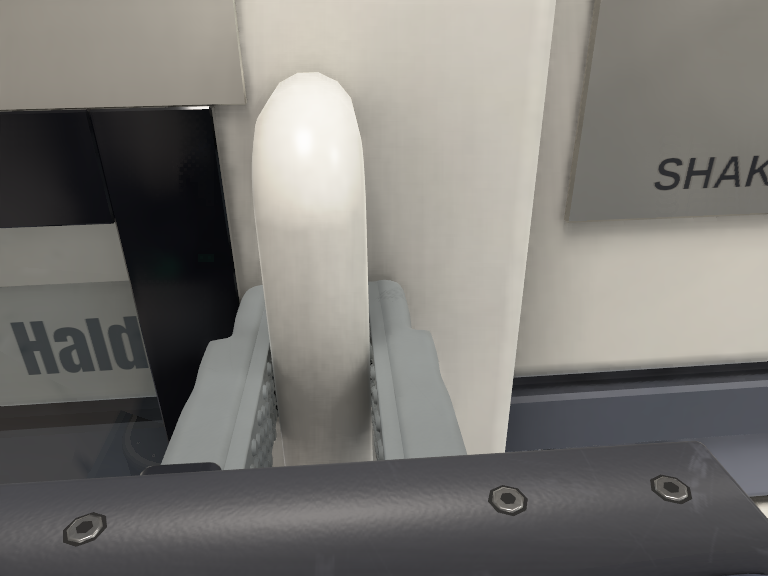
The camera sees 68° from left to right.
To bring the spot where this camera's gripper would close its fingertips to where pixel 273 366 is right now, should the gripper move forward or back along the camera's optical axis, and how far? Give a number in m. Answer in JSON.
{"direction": "back", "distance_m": 0.038}

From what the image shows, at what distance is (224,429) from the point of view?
3.96 inches

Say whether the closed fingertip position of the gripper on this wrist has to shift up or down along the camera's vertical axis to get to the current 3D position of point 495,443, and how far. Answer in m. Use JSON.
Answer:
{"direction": "down", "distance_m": 0.046}

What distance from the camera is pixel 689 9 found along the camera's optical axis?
175 millimetres

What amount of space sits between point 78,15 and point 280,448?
0.432ft

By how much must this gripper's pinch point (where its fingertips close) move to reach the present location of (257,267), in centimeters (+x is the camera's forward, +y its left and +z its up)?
(-0.8, 1.8, 1.3)

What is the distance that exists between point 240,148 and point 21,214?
0.185ft

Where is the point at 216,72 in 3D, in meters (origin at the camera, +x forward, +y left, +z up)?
(0.131, 0.039, 0.050)

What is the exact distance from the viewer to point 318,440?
124mm

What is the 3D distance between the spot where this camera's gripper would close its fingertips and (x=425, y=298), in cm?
2.9

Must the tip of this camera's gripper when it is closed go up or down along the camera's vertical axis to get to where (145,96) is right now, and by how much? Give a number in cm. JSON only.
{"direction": "up", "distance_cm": 5.2}

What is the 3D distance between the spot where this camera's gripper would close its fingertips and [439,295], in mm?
33

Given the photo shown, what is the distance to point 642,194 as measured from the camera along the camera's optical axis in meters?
0.201

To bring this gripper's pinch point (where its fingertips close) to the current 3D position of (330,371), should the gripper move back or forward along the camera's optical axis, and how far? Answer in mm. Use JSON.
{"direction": "back", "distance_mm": 46}

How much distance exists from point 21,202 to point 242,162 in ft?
0.179

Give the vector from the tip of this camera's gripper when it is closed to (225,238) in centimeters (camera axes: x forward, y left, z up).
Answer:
(-1.6, 2.5, 2.0)

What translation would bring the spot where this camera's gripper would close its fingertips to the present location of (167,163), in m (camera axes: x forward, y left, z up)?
(-0.025, 0.036, 0.038)

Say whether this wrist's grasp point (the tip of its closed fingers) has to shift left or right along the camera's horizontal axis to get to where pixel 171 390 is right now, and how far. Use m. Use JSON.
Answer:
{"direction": "left", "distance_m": 0.046}

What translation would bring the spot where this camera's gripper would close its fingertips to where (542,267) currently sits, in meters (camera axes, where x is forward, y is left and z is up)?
(0.051, -0.077, 0.015)

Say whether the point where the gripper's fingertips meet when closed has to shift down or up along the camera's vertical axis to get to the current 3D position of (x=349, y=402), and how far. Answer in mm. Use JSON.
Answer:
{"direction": "down", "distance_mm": 17}
